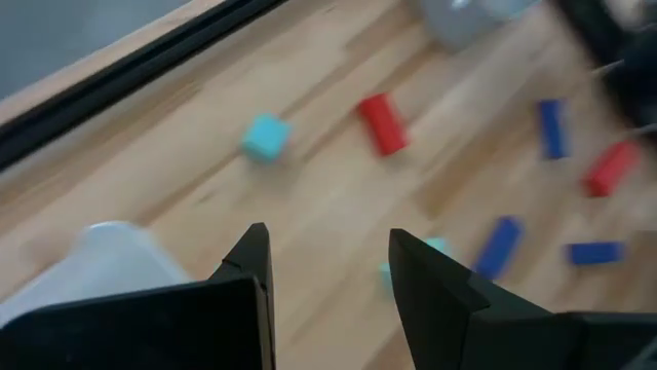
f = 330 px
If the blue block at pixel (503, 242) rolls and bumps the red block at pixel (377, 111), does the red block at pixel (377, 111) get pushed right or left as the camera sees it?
left

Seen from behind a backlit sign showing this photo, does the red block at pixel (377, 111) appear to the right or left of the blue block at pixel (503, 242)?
right

